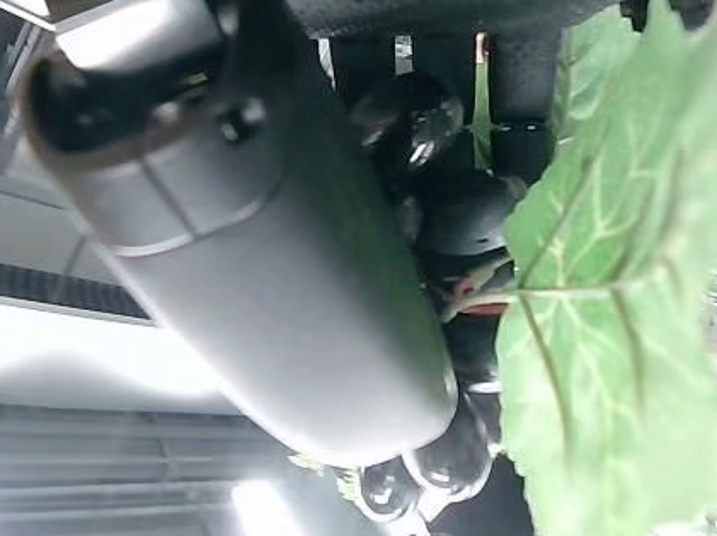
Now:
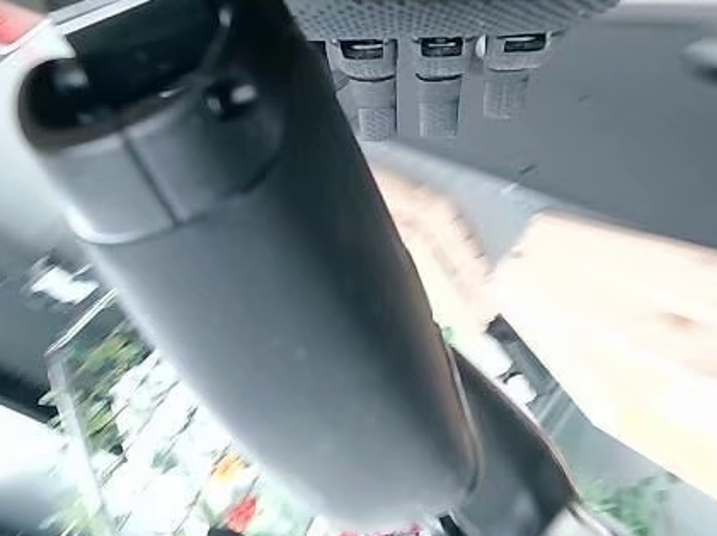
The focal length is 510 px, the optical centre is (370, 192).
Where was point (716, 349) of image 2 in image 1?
out of view
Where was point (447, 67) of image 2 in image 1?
moved
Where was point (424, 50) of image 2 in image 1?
moved
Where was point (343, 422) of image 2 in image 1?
moved
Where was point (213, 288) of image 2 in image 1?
moved
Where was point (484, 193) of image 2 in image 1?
out of view
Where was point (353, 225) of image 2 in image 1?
on the gripper
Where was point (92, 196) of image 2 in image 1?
on the gripper
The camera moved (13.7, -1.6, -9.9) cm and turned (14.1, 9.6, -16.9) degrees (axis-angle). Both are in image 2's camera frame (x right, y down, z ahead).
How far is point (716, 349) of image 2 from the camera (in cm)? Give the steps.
In image 1: out of view, so can't triangulate
Depth ≈ 48.2 cm
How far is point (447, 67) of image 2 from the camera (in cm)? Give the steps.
In image 1: it moved, so can't triangulate
Depth ≈ 14.1 cm
